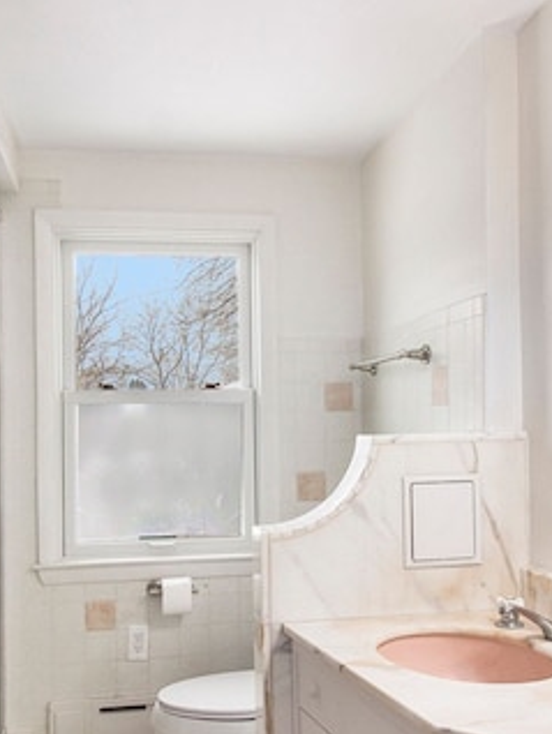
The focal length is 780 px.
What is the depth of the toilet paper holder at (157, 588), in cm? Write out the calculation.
Edge pixels: (145, 588), (199, 588)
True size ≈ 19.5 cm
Size in pixels = 199 - 145 = 54 px
Distance = focal length × true size / size in pixels = 780 × 19.5 / 54 = 281.7 cm
